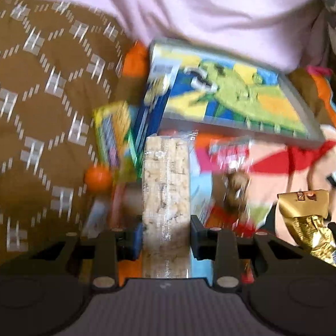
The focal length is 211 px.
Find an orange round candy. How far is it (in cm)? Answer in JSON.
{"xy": [98, 178], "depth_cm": 23.4}
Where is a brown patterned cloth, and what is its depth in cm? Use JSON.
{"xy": [8, 115], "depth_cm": 18.9}
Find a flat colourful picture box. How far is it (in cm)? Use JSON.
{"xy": [227, 98], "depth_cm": 36.1}
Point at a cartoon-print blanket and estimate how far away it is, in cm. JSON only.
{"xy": [292, 160], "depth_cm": 33.1}
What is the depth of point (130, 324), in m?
0.04
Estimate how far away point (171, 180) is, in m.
0.14
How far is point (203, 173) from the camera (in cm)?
28.2
